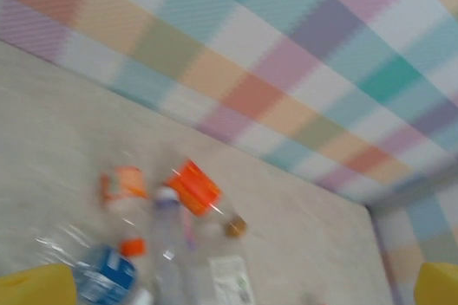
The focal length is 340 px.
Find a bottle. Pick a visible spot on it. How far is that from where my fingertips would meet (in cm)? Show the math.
Where the fingertips would meet: pixel (244, 281), depth ~ 9.3 cm
Bottle: pixel (170, 247), depth ~ 45.2 cm
Forward = object depth - fingertip depth = 45.2 - 9.3 = 35.9 cm
Right of the fingertips ~ -9.5 cm
Down from the fingertips ~ 9.1 cm
Straight-line distance = sqrt(forward**2 + right**2 + down**2) = sqrt(35.9**2 + (-9.5)**2 + 9.1**2) = 38.2 cm
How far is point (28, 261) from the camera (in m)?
0.378
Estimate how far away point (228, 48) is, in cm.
53.4
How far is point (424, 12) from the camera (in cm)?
50.1
